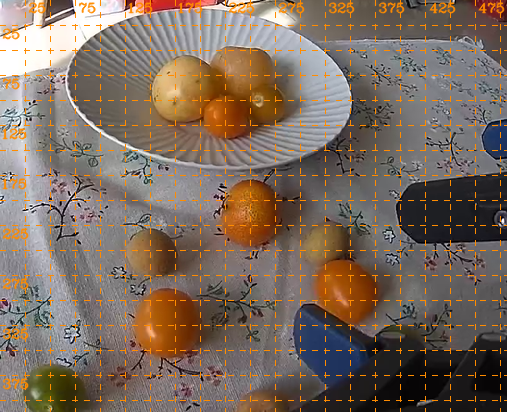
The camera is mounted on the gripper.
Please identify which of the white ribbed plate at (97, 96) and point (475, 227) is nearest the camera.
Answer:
Point (475, 227), by the look of it.
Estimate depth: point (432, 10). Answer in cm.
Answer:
It's 153.1 centimeters away.
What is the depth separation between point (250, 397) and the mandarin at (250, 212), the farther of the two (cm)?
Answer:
Around 6.2 centimeters deeper.
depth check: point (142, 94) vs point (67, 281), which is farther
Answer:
It's point (142, 94).
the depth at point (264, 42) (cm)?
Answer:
The depth is 38.8 centimeters.
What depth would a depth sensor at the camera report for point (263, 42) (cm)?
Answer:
38.8 centimeters, roughly.
